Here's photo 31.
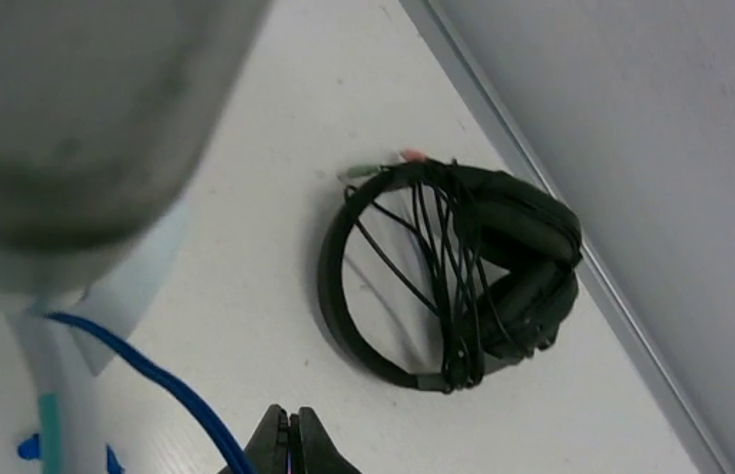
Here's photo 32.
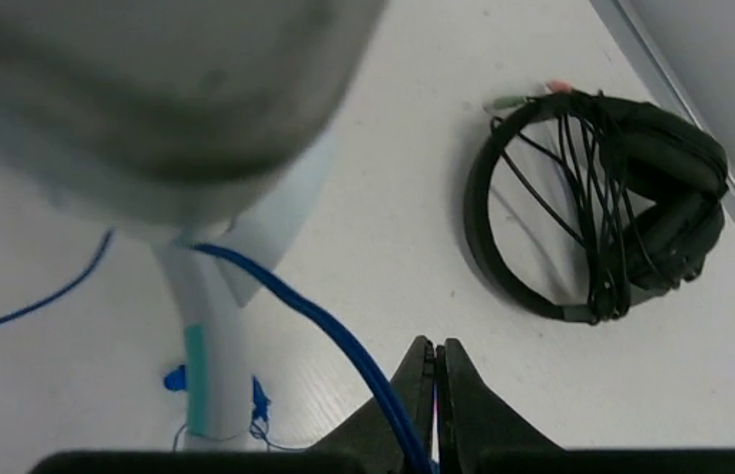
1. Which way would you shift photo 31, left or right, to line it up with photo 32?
Right
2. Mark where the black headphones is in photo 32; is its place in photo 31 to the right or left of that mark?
Left
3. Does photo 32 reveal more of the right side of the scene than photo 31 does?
No
